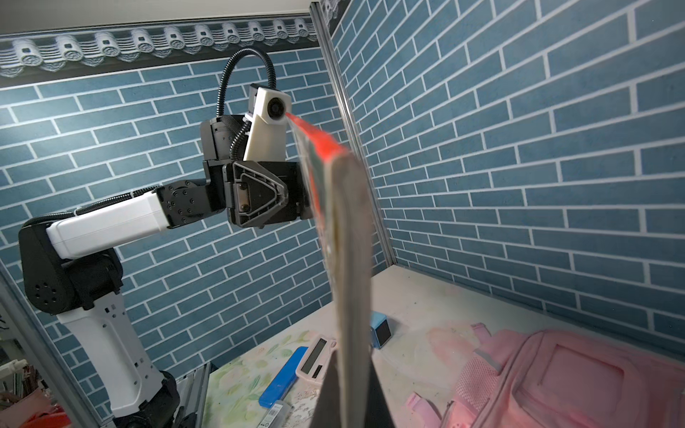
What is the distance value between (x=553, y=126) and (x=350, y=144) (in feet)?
2.10

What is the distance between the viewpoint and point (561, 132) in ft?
1.30

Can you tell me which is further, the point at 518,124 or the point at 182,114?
the point at 182,114

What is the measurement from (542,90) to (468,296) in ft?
1.52

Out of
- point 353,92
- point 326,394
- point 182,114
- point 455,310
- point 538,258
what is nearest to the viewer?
point 326,394

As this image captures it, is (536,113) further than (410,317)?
No

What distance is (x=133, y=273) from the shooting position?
2.252 ft

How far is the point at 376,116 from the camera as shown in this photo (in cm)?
79.4

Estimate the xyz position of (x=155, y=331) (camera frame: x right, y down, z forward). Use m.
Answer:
(-0.567, 0.304, 0.715)

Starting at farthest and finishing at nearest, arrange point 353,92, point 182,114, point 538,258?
point 353,92 > point 182,114 > point 538,258

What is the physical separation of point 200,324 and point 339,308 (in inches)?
34.62

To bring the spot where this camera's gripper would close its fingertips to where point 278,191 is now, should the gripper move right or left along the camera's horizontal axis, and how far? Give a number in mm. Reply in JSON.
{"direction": "left", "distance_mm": 69}

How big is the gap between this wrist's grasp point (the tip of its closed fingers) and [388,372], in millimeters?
487

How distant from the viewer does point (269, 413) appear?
48.5 centimetres

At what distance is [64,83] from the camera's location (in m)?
0.61

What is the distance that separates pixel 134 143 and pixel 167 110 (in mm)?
127

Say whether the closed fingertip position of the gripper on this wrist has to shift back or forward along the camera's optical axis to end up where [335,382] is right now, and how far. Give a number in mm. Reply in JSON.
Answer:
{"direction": "back", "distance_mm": 22}

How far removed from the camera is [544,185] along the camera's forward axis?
1.463 feet

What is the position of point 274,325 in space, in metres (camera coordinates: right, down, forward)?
(-0.256, 0.346, 0.861)

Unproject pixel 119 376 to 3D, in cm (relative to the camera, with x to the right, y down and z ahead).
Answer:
(-38.7, 24.5, 40.9)

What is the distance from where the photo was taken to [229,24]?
0.74 metres

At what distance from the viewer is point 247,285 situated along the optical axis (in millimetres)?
819

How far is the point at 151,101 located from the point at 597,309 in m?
1.15

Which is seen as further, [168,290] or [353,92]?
[353,92]

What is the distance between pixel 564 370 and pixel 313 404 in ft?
1.42

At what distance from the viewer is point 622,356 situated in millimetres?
324

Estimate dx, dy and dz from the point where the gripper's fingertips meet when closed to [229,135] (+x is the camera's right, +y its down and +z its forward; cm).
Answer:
(-15.4, -15.7, 22.3)
